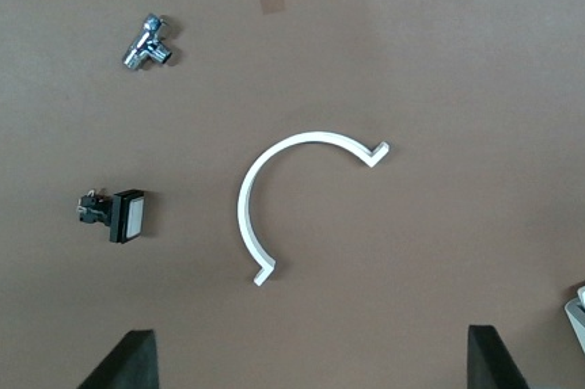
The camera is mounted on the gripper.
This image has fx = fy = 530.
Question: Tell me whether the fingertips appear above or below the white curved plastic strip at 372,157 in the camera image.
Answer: below

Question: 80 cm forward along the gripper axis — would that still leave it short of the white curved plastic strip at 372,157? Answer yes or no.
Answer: no

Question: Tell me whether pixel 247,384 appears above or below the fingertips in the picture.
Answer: below

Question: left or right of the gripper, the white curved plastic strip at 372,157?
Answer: right

